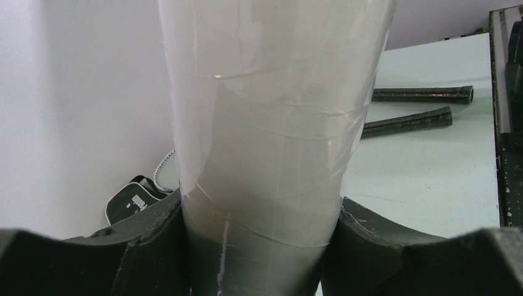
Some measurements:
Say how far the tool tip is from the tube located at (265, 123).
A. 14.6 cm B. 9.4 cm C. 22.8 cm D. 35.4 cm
B.
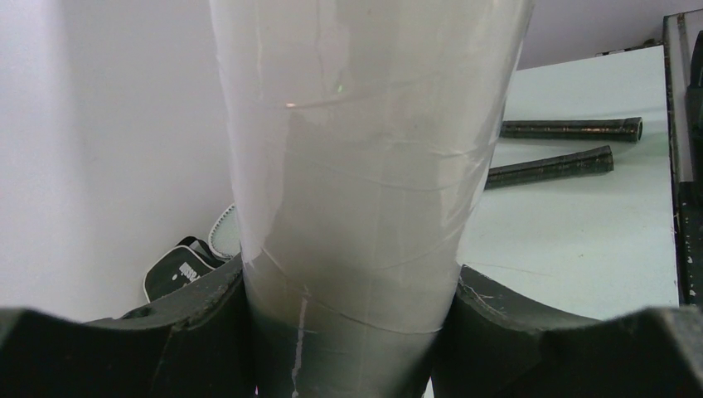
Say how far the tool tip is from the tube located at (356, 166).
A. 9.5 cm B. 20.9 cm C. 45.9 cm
A.
